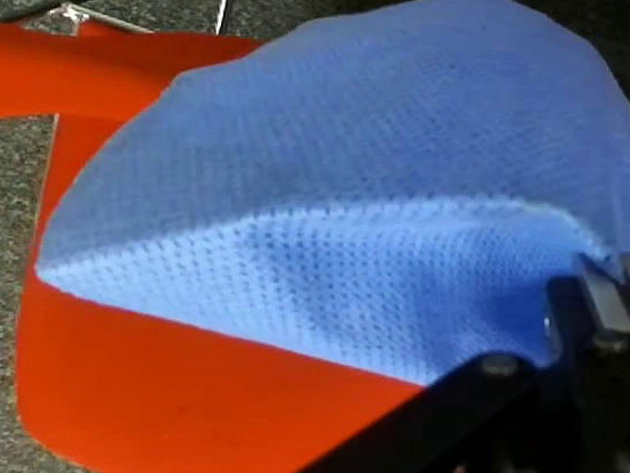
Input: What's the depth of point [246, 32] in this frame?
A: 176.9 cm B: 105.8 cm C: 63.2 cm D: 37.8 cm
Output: B: 105.8 cm
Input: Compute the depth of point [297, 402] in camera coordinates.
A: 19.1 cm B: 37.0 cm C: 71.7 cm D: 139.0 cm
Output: C: 71.7 cm
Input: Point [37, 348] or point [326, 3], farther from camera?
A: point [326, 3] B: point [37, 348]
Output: A: point [326, 3]
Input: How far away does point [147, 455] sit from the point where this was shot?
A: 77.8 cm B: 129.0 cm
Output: A: 77.8 cm
